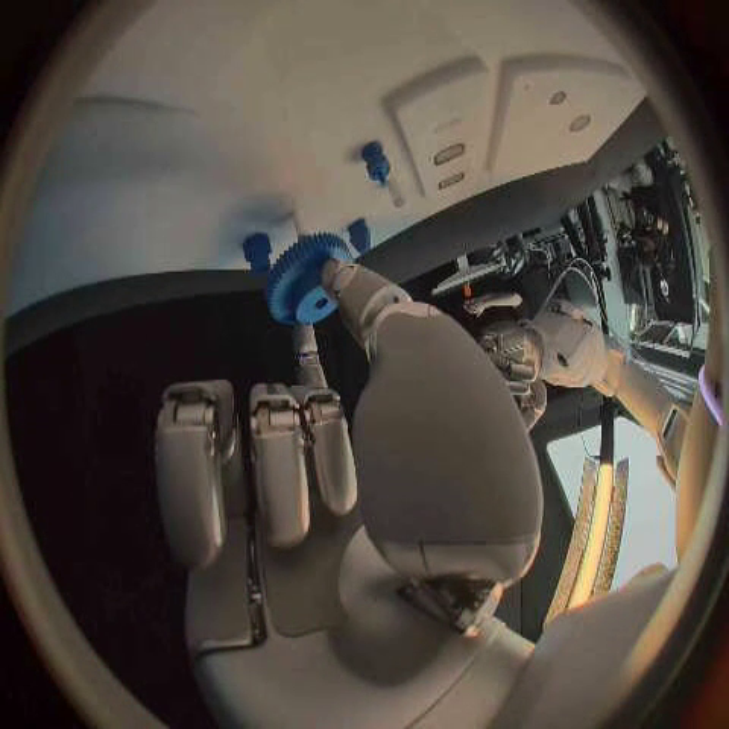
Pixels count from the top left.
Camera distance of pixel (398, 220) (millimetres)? 206
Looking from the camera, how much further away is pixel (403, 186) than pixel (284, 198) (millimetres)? 31
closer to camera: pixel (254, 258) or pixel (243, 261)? pixel (254, 258)
